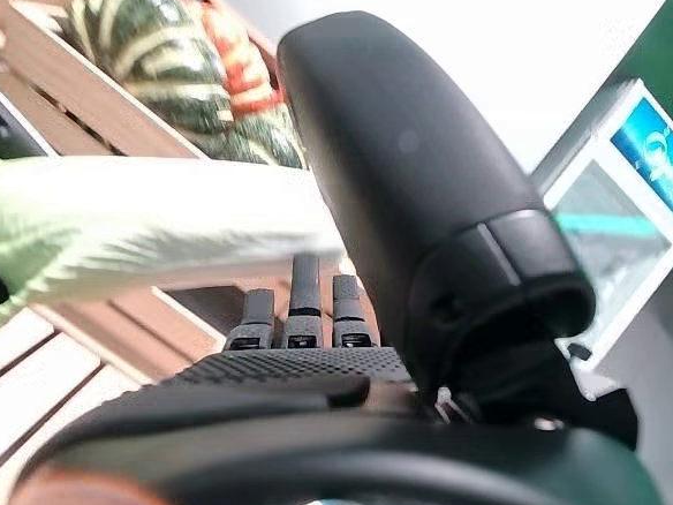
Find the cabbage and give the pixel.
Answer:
[122, 224]

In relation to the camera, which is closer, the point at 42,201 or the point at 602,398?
the point at 602,398

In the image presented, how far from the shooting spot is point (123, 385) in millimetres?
462

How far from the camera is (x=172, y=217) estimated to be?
0.639 feet

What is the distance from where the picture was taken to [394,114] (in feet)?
0.21

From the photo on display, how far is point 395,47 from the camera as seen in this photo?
0.07m

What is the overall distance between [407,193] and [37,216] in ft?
0.68

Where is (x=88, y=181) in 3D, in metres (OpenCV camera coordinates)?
(-0.137, -0.039, 0.192)

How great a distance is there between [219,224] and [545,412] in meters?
0.19

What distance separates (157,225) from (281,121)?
0.30m

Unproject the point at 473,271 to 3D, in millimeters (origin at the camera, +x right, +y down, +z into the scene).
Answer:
(20, 3, 50)

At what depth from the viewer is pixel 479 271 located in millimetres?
50

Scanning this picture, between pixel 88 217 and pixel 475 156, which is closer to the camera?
pixel 475 156

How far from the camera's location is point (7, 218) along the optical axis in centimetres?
18.1

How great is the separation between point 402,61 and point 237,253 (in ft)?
0.54

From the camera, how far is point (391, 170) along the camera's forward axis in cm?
6.1

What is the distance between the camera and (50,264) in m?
0.18
